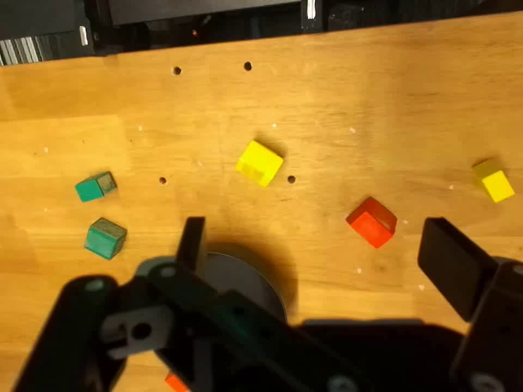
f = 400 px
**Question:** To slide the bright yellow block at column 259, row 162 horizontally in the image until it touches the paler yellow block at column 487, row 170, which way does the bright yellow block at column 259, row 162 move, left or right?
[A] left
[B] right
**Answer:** [B] right

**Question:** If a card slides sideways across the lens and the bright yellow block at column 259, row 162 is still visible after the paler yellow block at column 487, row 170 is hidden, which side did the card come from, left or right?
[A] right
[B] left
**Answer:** [A] right

